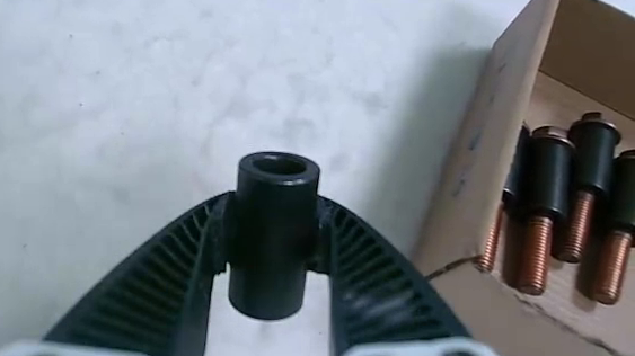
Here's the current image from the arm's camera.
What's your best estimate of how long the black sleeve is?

about 42 mm

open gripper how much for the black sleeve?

about 20 mm

